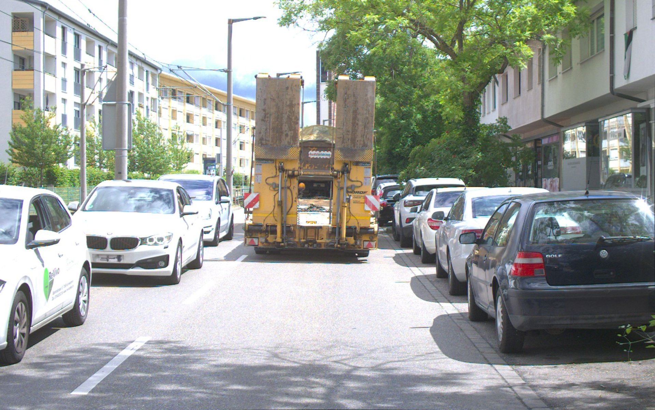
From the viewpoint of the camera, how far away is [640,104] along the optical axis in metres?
32.0

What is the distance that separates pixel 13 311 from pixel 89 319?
281 centimetres

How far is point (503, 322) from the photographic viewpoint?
1133 cm

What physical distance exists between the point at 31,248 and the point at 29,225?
0.30m

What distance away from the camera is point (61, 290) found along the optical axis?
34.9ft

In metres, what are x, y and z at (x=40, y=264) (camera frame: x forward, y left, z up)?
(10.01, 2.44, -0.55)

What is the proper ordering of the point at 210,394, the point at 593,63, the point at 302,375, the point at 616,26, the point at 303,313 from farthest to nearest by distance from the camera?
the point at 593,63
the point at 616,26
the point at 303,313
the point at 302,375
the point at 210,394

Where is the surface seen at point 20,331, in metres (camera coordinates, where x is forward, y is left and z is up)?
(9.34, 2.43, -1.04)

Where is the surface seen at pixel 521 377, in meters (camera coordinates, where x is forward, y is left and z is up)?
(9.57, -1.61, -1.43)

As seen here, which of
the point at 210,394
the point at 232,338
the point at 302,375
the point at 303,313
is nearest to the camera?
the point at 210,394

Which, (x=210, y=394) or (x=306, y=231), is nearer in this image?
(x=210, y=394)

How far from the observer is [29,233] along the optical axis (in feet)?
33.3

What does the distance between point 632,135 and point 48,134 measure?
48.2m

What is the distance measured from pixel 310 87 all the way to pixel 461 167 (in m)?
12.6

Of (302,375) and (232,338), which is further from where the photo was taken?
(232,338)

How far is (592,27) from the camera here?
30042 millimetres

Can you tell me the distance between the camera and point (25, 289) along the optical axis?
9427 millimetres

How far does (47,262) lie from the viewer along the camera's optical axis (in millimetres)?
10217

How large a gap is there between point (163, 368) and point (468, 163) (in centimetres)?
2445

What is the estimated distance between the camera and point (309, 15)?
30803 mm

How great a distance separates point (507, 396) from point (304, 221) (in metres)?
13.1

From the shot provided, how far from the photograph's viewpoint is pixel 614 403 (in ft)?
27.5

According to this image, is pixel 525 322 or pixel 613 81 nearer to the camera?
pixel 525 322
